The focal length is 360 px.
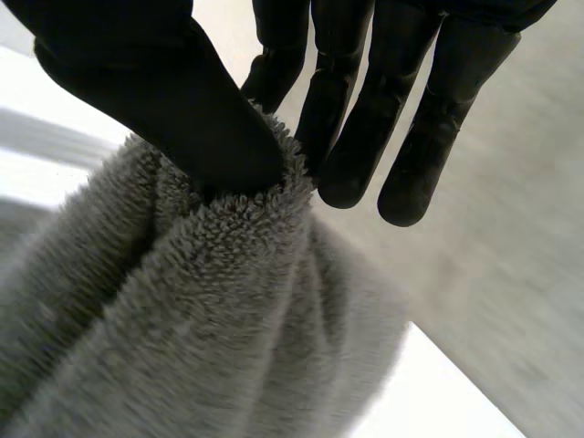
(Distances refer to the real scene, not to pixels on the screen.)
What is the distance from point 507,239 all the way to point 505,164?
11.5 centimetres

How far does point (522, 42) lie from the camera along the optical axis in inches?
21.15

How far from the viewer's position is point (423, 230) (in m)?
0.615

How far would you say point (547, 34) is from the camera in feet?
1.700

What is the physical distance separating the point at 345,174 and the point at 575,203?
1.735 feet

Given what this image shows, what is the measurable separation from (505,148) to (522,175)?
0.159 ft

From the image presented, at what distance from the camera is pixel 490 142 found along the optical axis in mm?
559

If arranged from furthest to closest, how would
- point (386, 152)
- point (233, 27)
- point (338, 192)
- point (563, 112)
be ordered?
point (233, 27) > point (386, 152) > point (563, 112) > point (338, 192)

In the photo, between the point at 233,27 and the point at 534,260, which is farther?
the point at 233,27

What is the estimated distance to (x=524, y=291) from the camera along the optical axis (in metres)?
0.529

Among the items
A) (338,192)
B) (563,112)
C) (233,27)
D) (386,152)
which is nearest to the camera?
(338,192)

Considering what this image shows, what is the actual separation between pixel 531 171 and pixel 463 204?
4.14 inches

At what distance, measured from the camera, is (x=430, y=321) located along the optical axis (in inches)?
23.82

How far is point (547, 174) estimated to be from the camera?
0.515m

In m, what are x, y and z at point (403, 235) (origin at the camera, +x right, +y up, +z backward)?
(0.203, -0.035, -0.634)

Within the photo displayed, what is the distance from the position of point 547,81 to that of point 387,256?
0.359 metres

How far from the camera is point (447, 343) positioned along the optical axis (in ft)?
1.929

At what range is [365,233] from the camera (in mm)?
672

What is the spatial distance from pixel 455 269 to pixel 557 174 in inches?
7.83

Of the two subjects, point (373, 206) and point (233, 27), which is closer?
point (373, 206)

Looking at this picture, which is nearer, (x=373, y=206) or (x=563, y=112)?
(x=563, y=112)

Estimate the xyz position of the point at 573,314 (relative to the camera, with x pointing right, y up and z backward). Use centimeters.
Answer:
(39.6, -13.7, -49.5)

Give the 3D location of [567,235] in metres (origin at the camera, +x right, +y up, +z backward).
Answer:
(0.392, -0.028, -0.501)
